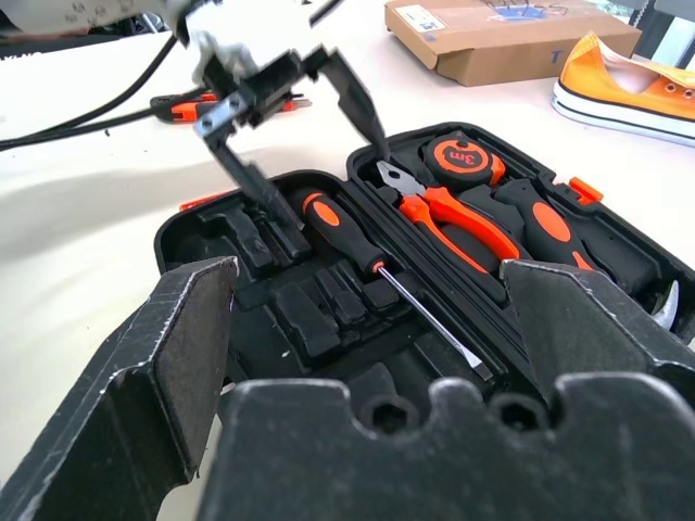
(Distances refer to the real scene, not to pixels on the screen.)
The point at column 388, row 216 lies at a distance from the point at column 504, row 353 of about 5 inches.
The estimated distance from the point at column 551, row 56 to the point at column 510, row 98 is 3 inches.
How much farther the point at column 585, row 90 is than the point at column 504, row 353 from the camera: 7 inches.
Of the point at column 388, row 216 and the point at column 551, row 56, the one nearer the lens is the point at column 388, row 216.
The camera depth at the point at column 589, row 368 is 3 inches.
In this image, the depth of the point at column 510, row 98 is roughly 19 inches.
